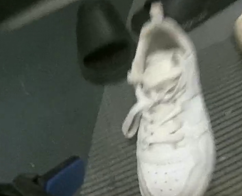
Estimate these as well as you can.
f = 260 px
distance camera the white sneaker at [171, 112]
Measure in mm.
approximately 331mm

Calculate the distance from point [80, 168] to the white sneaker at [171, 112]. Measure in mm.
approximately 222mm

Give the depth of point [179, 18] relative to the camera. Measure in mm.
approximately 500mm

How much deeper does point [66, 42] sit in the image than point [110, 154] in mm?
approximately 203mm

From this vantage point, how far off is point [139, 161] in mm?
approximately 333mm

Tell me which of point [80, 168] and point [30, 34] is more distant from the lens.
point [30, 34]

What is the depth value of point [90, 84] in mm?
approximately 511mm

